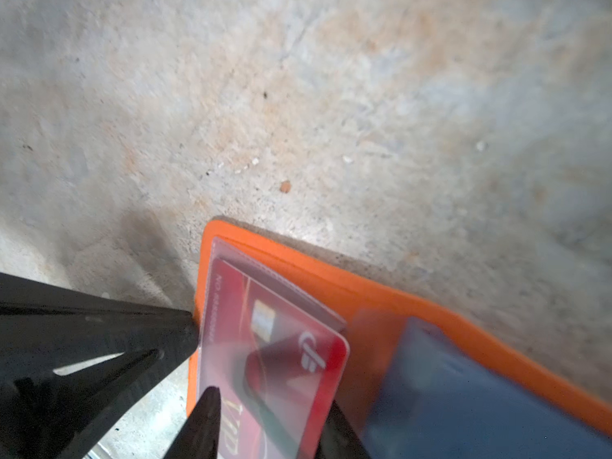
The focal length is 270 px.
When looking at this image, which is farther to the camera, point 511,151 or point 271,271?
point 271,271

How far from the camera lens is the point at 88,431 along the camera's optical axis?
0.259 ft

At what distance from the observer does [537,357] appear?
7.4 cm

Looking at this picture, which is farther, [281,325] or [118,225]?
[118,225]

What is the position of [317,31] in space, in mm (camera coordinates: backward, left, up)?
(-73, -2, 46)

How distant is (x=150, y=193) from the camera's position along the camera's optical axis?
0.335 ft

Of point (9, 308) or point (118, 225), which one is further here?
point (118, 225)

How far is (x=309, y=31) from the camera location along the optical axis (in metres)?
0.073

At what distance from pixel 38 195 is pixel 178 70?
0.117 meters

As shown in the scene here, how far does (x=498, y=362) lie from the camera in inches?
2.96

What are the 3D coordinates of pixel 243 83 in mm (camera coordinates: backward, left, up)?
(-81, 19, 40)

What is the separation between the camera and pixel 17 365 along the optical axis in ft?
0.192

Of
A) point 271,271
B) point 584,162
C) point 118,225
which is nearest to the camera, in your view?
point 584,162

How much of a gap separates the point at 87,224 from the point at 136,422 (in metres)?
0.114

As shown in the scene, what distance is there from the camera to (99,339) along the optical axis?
0.075 metres

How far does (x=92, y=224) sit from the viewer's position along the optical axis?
0.118m

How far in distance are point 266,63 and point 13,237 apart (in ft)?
0.644

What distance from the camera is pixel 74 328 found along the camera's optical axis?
72 mm

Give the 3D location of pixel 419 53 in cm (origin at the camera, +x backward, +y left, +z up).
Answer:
(-6.8, -2.4, 3.6)

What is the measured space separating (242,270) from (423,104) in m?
0.064

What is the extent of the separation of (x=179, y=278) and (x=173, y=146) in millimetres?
49

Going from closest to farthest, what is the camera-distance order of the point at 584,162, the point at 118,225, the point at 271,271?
the point at 584,162
the point at 271,271
the point at 118,225

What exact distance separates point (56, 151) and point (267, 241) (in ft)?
0.387
